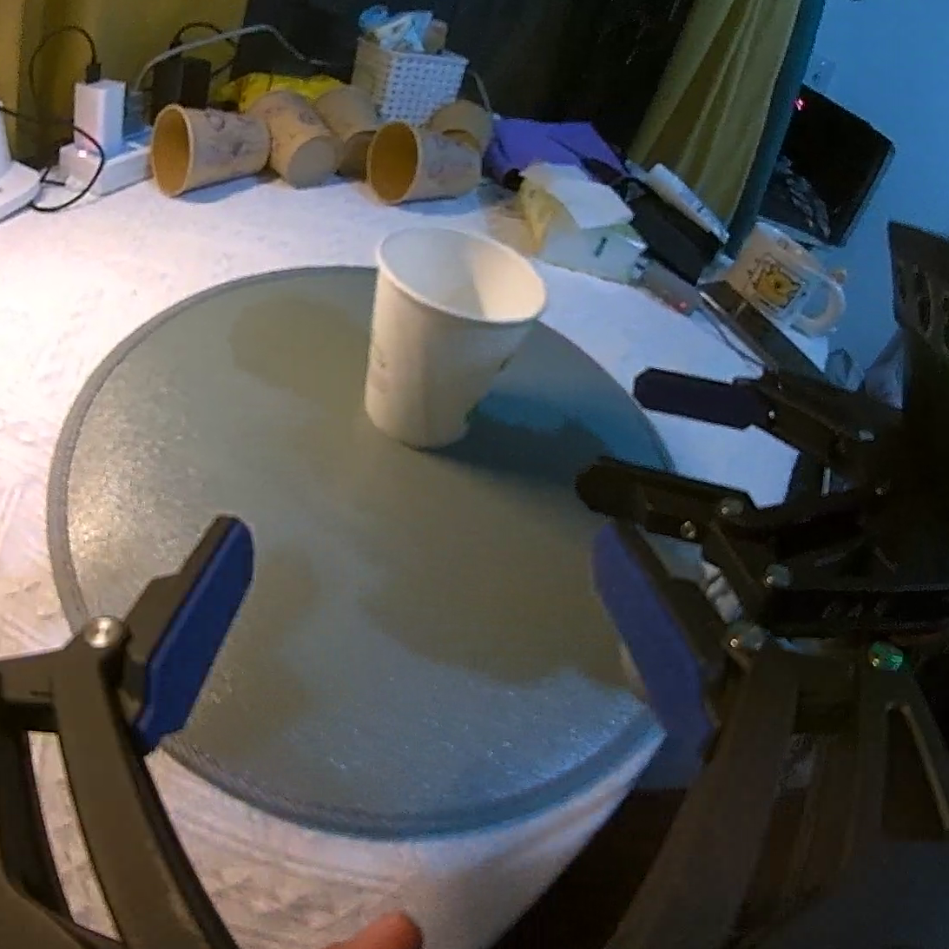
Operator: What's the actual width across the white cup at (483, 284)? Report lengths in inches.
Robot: Just about 2.4 in.
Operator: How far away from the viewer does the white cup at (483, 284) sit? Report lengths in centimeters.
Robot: About 24.0 cm.
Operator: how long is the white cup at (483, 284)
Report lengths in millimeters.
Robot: Roughly 102 mm at its longest.
